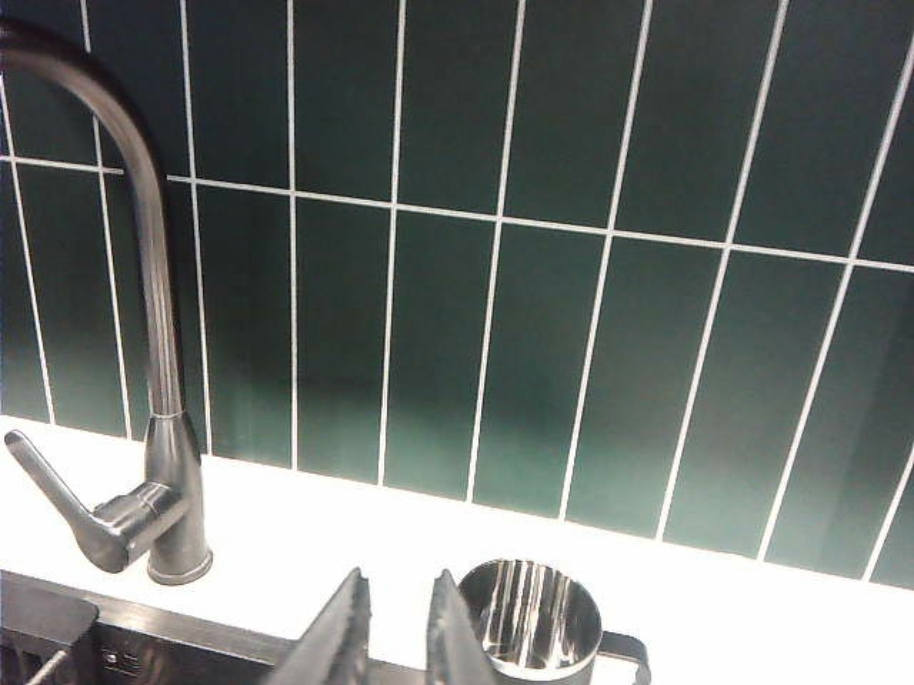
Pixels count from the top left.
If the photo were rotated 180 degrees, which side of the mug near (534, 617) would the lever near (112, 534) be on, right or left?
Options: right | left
right
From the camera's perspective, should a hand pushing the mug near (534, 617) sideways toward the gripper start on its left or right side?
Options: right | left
right
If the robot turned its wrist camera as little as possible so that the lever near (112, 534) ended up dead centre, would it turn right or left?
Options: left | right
left
